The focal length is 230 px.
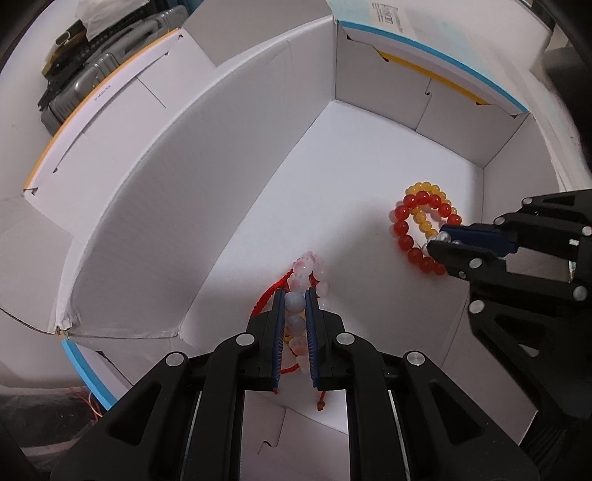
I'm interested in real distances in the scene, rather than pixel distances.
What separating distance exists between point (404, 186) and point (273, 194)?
0.431 ft

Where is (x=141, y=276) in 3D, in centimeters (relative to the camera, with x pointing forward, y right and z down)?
(11.5, -9.3, 2.1)

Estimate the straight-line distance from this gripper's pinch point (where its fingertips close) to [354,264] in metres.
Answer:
0.075

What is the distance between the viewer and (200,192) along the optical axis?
0.450 feet

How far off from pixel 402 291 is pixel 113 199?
0.681ft

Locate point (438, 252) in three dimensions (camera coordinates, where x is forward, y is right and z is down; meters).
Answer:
(0.127, 0.094, 0.006)

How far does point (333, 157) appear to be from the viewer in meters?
0.221

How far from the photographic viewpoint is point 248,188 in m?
0.188

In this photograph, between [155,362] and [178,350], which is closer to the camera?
[155,362]

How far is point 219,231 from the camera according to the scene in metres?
0.177

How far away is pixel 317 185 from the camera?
0.692 feet

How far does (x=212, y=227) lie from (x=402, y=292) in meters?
0.163

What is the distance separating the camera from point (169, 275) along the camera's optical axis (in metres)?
0.140

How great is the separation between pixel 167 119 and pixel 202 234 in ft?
0.289

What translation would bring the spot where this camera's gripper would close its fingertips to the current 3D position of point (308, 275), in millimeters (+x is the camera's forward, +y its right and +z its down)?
(2, 8, -16)

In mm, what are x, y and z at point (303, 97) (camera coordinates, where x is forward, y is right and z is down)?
(191, 9, -143)

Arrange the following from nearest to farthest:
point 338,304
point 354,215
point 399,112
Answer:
point 338,304, point 354,215, point 399,112

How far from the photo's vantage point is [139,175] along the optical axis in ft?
0.288

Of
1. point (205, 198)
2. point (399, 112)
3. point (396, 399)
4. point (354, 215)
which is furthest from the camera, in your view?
point (399, 112)

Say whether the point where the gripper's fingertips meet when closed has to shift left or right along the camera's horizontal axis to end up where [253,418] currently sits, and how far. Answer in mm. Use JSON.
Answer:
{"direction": "left", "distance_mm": 26}

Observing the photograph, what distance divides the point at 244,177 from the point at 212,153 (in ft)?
0.156

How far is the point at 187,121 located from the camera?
3.86 inches

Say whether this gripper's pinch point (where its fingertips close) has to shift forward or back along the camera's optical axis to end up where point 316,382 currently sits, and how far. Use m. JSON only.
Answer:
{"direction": "back", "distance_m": 0.063}

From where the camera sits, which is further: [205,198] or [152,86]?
[152,86]

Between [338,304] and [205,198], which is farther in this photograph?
[338,304]

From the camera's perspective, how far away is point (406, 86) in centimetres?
18.3

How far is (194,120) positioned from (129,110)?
23.6 cm
